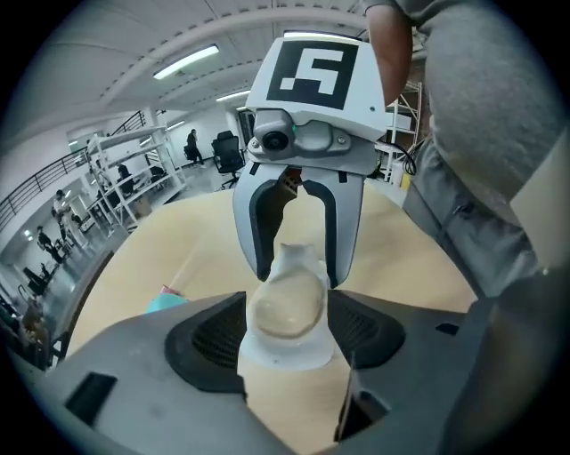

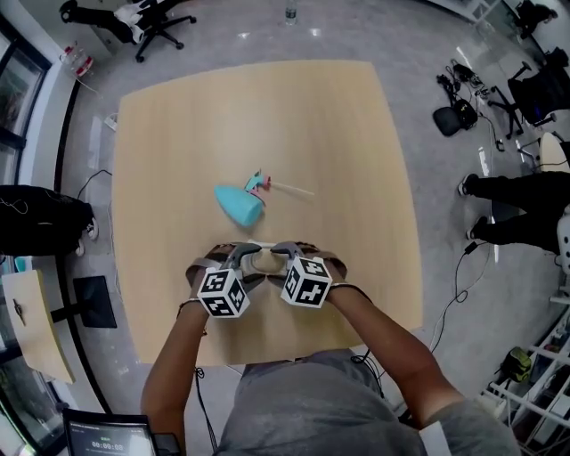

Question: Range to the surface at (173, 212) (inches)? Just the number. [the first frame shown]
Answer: 18

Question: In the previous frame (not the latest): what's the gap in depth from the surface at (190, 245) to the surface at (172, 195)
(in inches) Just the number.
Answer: 95

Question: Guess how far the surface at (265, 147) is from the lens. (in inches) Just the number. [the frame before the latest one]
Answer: 4

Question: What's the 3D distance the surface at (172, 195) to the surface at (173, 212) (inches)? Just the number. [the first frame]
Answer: 133

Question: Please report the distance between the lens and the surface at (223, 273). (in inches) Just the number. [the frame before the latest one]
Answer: 9

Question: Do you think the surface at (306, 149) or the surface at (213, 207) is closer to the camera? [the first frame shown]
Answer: surface at (306, 149)

